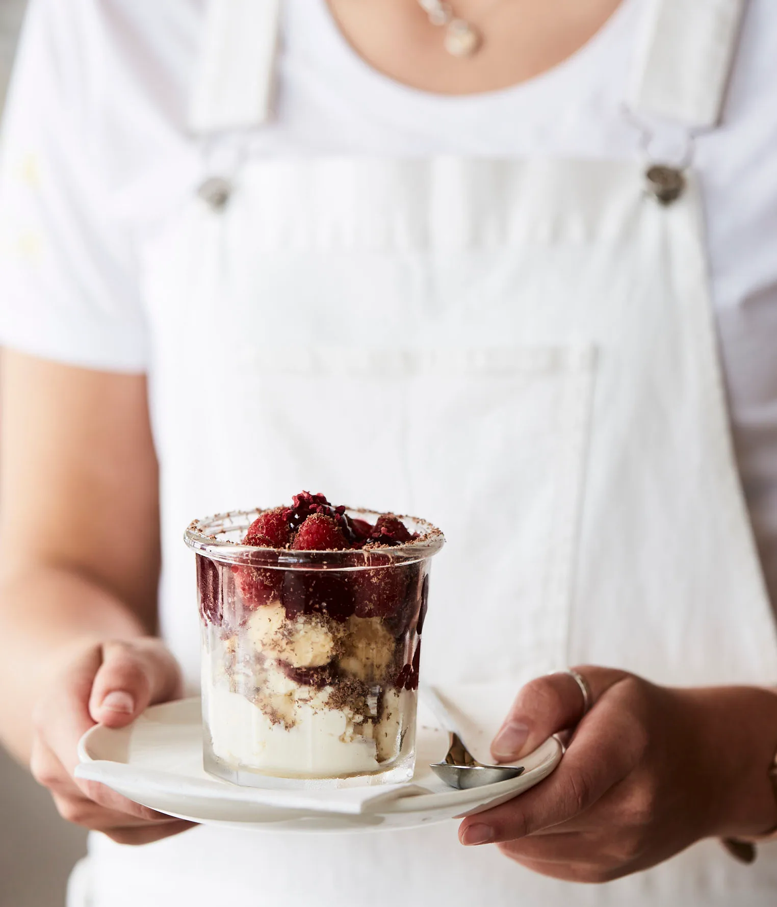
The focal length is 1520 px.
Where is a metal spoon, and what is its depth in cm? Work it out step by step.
Pixel: (461, 755)
Edges: (421, 689), (484, 783)
Size in pixels = sqrt((484 - 421)^2 + (783 - 689)^2) = 113 px
Real size ≈ 4.2 cm
Distance from the camera = focal length * real size / size in pixels = 1520 * 4.2 / 113 = 56.5 cm
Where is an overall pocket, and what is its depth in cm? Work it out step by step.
Pixel: (442, 475)
Edges: (247, 344), (570, 587)
Size in pixels = sqrt((570 - 247)^2 + (587 - 344)^2) = 404 px
Real size ≈ 18.9 cm
Distance from the camera = focal length * real size / size in pixels = 1520 * 18.9 / 404 = 71.1 cm
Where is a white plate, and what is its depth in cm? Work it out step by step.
Pixel: (210, 800)
Edges: (80, 767), (547, 775)
Size in pixels = sqrt((547 - 80)^2 + (775 - 767)^2) = 467 px
Real size ≈ 15.3 cm
Distance from the camera = focal length * real size / size in pixels = 1520 * 15.3 / 467 = 49.8 cm
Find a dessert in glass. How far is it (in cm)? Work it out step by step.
Pixel: (311, 641)
Edges: (306, 785), (316, 494)
Size in pixels = sqrt((316 - 306)^2 + (785 - 494)^2) = 291 px
Real size ≈ 10.4 cm
Distance from the camera = focal length * real size / size in pixels = 1520 * 10.4 / 291 = 54.3 cm
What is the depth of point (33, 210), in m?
0.79
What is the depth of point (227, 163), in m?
0.76
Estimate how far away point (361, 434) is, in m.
0.72
